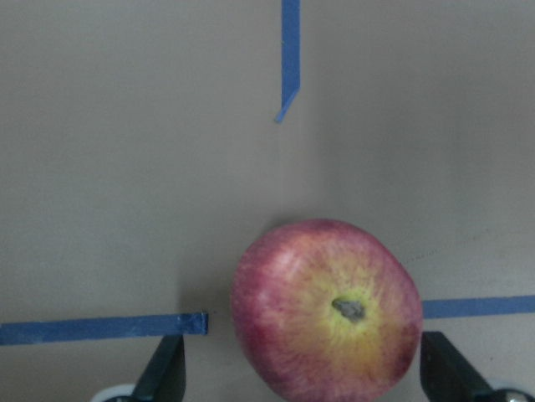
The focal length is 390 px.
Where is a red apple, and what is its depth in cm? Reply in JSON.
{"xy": [328, 306], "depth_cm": 13.6}
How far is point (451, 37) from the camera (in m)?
0.216
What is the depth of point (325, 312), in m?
0.136
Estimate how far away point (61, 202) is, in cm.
18.1
